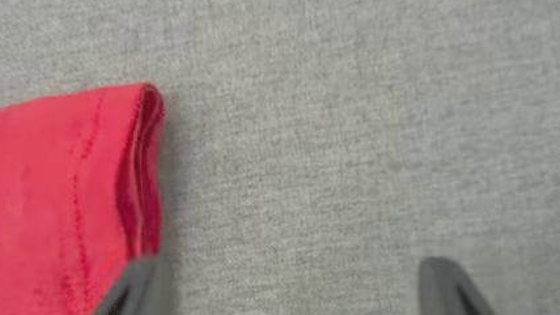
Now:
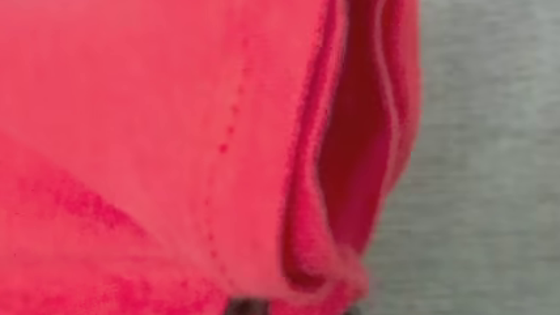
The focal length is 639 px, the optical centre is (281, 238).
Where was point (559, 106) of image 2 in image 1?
[445, 141]
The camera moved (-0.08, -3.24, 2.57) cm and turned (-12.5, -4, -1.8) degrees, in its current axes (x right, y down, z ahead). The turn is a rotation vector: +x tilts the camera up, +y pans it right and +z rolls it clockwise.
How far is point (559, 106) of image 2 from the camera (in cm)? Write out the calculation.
Match in image 1: (445, 141)
Lens distortion: small
With the camera's turn undone = (445, 141) rotated by (12.5, 4, 1.8) degrees = (511, -6)
Parallax in y = -6 − 106 = -112 px
Pixels from centre = -6 − 238 = -244 px
Depth = (focal length × move down − pixels from centre × move ahead) / parallax = (639 × (-3.24) − (-244) × 2.57) / (-112) = (-2070.36 − (-627.08)) / (-112) = -1443.28 / (-112) = 12.9 cm
